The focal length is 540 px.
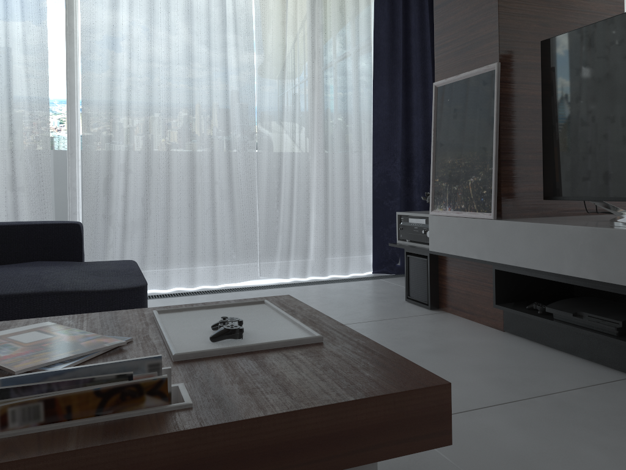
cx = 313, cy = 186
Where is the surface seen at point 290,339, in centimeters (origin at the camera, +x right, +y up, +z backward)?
(-5, -31, -109)

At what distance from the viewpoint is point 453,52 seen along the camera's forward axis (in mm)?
2726

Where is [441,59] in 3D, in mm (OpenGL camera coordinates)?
(673, 667, -2825)

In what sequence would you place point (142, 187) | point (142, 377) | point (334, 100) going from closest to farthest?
point (142, 377) → point (142, 187) → point (334, 100)

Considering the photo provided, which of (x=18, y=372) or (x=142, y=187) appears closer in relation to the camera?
(x=18, y=372)

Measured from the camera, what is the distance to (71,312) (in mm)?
1991

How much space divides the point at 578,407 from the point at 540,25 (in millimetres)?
1701

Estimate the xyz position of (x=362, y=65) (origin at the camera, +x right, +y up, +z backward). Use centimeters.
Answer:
(38, 92, -409)

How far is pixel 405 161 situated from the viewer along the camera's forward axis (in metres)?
4.22

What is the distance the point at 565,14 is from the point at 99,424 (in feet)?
8.61

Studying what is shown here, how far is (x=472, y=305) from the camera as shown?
8.60 ft

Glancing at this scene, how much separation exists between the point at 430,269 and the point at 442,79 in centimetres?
100

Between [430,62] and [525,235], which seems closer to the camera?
[525,235]

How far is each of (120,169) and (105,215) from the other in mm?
307

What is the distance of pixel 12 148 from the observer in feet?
10.5

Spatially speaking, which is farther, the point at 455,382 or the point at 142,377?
the point at 455,382

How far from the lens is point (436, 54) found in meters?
2.87

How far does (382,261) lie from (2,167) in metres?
2.64

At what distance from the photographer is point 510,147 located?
8.01 feet

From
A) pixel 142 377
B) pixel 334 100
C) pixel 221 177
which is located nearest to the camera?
pixel 142 377

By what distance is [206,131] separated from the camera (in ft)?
11.9

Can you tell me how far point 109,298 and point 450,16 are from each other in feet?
6.82

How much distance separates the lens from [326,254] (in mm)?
3906
